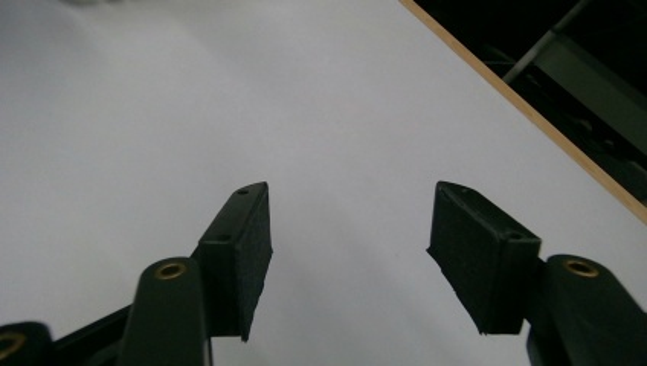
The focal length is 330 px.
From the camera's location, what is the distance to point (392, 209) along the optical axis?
0.774 feet

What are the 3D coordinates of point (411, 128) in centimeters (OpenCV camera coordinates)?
(7.7, -4.7, 28.8)

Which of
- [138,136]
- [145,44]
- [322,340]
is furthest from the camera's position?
[145,44]

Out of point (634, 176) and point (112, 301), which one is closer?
point (112, 301)

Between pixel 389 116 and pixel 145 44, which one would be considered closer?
pixel 145 44

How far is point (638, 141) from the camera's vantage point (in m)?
1.318

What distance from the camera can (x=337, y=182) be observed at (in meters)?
0.233

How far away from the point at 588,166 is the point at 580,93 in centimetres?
128.6

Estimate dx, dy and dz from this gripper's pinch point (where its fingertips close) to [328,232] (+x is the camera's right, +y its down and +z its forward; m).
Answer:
(-0.005, 0.025, 0.098)

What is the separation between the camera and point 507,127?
0.339 metres

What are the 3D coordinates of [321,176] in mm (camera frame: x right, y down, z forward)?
(-1, -5, 231)

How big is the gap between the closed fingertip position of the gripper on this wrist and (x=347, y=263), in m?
0.101

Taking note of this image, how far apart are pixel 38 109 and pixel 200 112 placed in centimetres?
8.8

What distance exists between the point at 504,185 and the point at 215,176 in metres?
0.240

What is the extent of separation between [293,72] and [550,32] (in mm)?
1463

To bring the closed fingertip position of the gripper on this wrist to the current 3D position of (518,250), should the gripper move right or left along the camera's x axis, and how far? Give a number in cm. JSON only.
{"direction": "right", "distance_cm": 3.2}

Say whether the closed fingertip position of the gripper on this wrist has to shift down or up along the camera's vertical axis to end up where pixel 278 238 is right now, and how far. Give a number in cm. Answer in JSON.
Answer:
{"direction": "down", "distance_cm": 2.7}

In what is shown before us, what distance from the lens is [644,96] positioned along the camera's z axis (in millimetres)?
1264

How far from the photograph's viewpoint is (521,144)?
1.085 ft

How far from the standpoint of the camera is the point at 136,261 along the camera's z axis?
0.166m

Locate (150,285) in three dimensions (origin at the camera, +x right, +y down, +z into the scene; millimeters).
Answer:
(-31, 19, 60)

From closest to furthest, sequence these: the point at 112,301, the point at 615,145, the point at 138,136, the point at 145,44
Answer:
1. the point at 112,301
2. the point at 138,136
3. the point at 145,44
4. the point at 615,145

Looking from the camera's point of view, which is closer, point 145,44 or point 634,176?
point 145,44

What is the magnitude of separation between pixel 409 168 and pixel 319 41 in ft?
0.487

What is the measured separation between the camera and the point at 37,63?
0.671 feet

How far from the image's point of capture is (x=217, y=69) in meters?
0.250
